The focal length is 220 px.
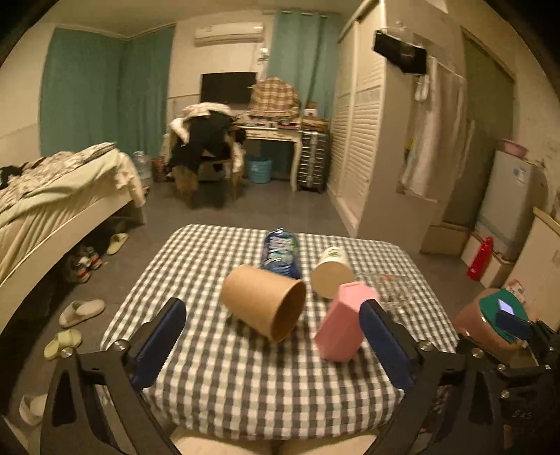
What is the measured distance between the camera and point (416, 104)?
916 millimetres

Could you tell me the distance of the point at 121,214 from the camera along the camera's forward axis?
1.507 m

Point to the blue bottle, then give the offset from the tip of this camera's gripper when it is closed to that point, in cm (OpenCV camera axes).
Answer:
(280, 253), offset (1.3, -1.4, 20.3)

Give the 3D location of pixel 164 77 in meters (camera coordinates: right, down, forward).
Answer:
(-1.534, -2.329, 2.147)

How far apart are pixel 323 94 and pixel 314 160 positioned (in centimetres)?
94.2

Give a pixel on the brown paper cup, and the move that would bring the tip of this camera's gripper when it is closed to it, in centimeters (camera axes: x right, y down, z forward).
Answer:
(264, 301), offset (-0.8, 3.3, 10.2)

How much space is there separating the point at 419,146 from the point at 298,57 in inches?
77.72

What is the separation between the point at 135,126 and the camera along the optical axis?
8.298ft

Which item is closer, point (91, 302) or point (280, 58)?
point (91, 302)

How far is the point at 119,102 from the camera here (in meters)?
2.274

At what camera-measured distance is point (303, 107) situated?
226.1 centimetres

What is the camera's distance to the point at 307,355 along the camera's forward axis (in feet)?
0.812

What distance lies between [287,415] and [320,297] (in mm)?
203

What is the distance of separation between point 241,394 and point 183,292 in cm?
19.3

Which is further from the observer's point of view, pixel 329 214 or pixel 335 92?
pixel 335 92

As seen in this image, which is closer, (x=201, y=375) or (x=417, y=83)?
(x=201, y=375)

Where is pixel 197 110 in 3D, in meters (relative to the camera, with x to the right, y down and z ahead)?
(-0.561, -0.988, 1.358)

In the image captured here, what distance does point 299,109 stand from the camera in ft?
7.480

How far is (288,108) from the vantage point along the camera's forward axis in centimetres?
219.1
